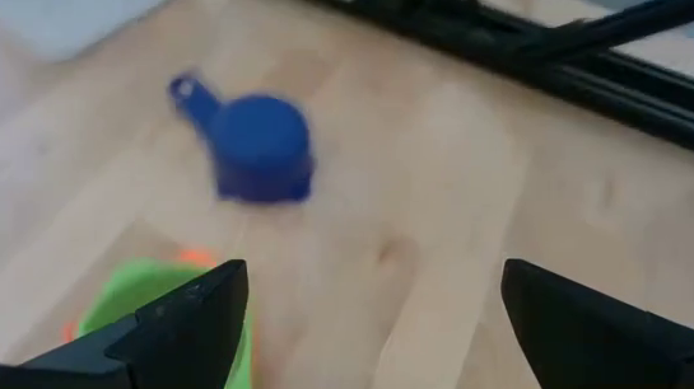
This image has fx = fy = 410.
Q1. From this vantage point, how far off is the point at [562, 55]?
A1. 36.9 cm.

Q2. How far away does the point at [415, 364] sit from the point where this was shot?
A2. 24.3 cm.

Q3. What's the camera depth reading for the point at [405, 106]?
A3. 36.1 cm.

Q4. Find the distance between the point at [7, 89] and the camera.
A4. 33.3 cm.

